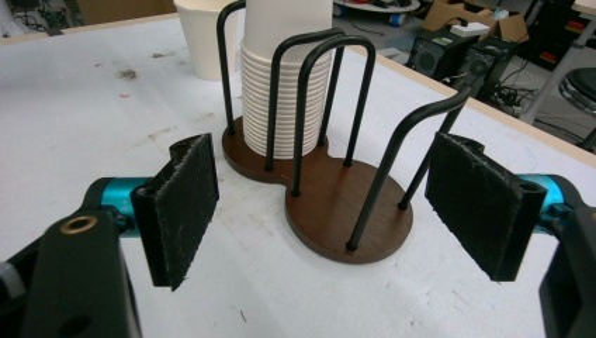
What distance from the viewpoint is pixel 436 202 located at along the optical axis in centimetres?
10.5

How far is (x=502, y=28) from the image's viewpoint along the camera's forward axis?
2.178m

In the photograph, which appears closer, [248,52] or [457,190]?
[457,190]

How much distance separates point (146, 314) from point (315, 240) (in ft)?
0.388

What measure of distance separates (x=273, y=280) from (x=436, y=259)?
125 mm

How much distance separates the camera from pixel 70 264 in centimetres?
5.6

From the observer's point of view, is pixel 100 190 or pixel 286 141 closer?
pixel 100 190

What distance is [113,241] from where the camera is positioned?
0.062m

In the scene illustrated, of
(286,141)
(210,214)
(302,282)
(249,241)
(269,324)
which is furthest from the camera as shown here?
(286,141)

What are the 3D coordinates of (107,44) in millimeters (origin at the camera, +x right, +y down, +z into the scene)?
(-290, -192, 464)

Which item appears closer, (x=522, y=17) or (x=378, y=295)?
(x=378, y=295)

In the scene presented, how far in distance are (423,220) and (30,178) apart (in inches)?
13.38

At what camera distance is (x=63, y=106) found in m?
0.340

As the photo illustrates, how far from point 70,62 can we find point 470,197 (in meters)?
0.510

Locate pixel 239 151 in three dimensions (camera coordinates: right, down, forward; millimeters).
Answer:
(-54, -17, 290)

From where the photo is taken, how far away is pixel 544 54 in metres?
2.319

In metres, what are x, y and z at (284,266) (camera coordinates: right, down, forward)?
(-0.009, 0.069, 0.218)

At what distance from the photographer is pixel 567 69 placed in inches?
52.88

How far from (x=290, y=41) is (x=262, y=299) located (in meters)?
0.171

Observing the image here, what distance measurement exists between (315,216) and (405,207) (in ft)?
0.246

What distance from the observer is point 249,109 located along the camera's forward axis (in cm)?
26.5

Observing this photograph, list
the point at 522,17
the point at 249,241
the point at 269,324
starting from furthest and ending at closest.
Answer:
the point at 522,17
the point at 249,241
the point at 269,324

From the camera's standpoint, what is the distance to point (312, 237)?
22.5 centimetres
